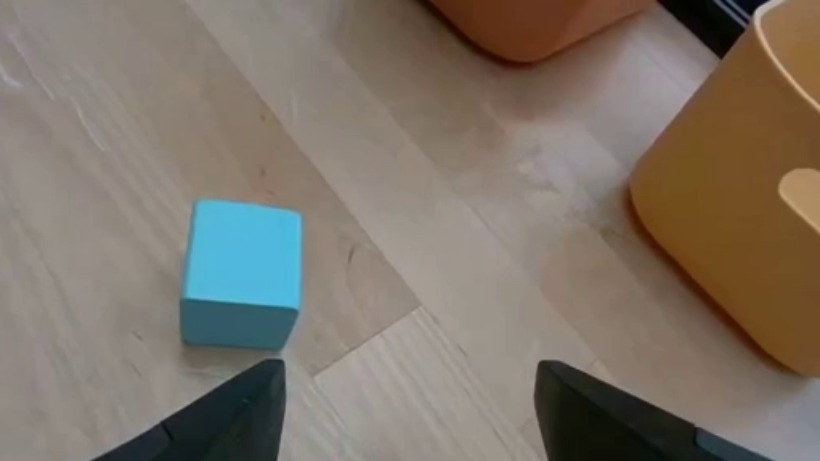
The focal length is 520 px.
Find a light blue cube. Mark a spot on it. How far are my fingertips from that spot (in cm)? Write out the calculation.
Where the fingertips would meet: at (411, 377), depth ≈ 10.9 cm
Light blue cube: at (241, 273), depth ≈ 13.2 cm
Ahead = object depth − fingertip depth = 13.2 − 10.9 = 2.3 cm
Right of the fingertips ≈ -4.1 cm
Down from the fingertips ≈ -2.2 cm
Straight-line distance = √(ahead² + right² + down²) = √(2.3² + (-4.1)² + (-2.2)²) = 5.2 cm
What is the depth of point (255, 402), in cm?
8.6
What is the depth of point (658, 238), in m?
0.22
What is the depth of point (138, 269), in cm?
15.5
